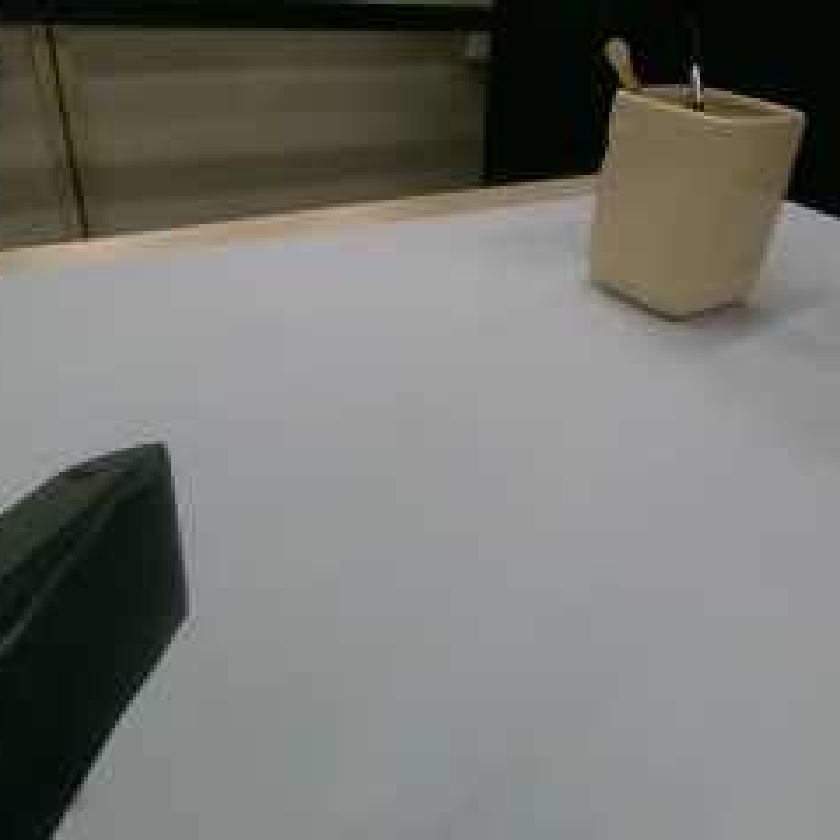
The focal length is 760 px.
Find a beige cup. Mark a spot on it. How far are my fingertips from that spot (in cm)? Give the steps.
Where the fingertips would meet: at (530, 471), depth ≈ 11.4 cm
Beige cup: at (694, 176), depth ≈ 38.4 cm
Ahead = object depth - fingertip depth = 38.4 - 11.4 = 27.0 cm
Right of the fingertips ≈ 10.6 cm
Down from the fingertips ≈ -13.1 cm
Straight-line distance = sqrt(ahead^2 + right^2 + down^2) = sqrt(27.0^2 + 10.6^2 + (-13.1)^2) = 31.8 cm
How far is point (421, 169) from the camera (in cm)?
184.3
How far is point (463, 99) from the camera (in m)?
1.83
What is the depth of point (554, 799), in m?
0.18
